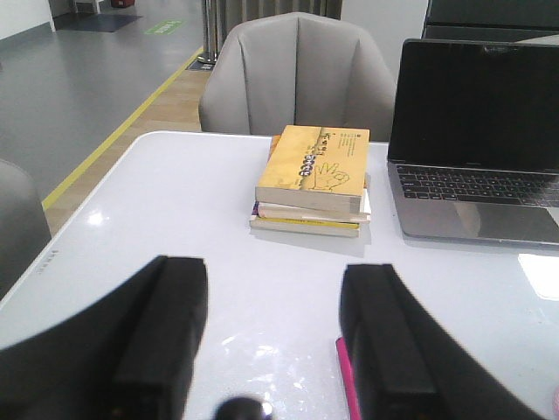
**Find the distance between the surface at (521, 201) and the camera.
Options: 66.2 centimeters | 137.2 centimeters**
66.2 centimeters

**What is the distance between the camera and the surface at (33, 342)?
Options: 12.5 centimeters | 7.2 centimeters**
7.2 centimeters

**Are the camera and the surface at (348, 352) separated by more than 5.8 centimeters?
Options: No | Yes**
Yes

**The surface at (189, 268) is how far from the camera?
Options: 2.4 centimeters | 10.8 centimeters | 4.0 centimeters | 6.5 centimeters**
10.8 centimeters

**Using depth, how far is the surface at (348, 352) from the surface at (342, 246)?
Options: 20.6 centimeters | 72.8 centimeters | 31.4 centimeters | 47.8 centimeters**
47.8 centimeters

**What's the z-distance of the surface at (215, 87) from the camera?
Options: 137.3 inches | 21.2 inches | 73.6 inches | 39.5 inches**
39.5 inches

